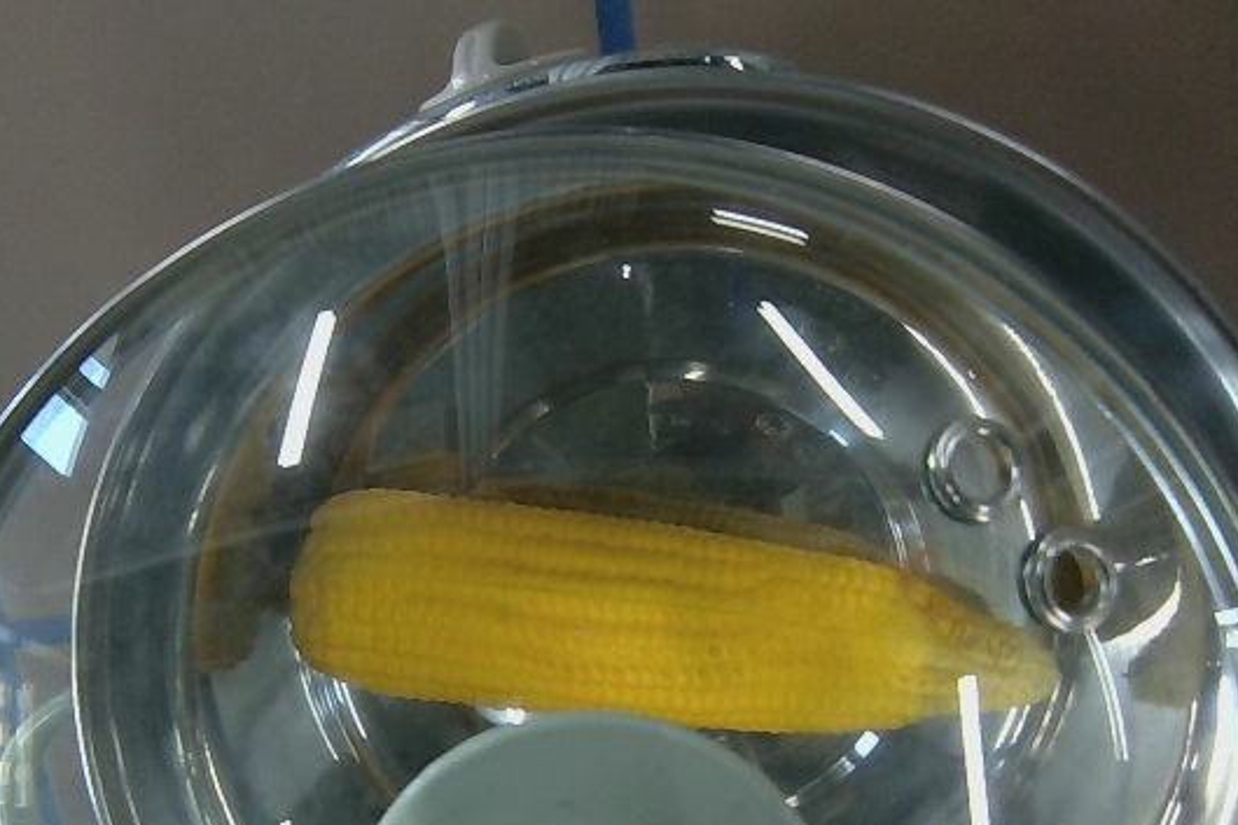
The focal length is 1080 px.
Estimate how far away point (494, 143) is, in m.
0.187
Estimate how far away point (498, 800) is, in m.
0.156
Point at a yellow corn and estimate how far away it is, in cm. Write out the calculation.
Position in the image: (641, 615)
Edges: (290, 581), (1055, 661)
Apparent size = √((1055 − 290)² + (661 − 581)²) = 769 px
Real size ≈ 17.7 cm
Distance from the camera = focal length × real size ÷ apparent size = 1080 × 17.7 ÷ 769 = 24.9 cm
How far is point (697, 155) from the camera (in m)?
0.190
